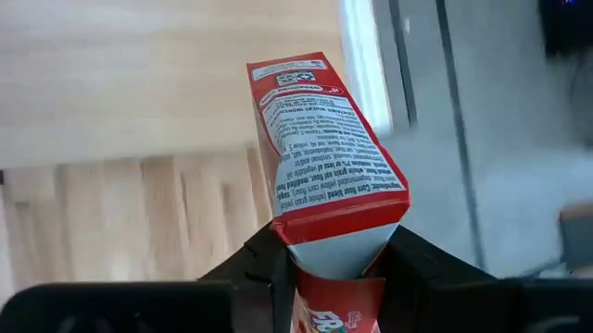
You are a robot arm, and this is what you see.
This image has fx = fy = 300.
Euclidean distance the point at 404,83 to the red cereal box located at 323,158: 177 cm
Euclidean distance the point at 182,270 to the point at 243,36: 29 cm
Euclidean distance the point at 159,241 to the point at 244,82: 23 cm
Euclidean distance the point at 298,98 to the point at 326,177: 3 cm
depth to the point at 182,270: 38 cm
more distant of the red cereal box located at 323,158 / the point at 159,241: the point at 159,241
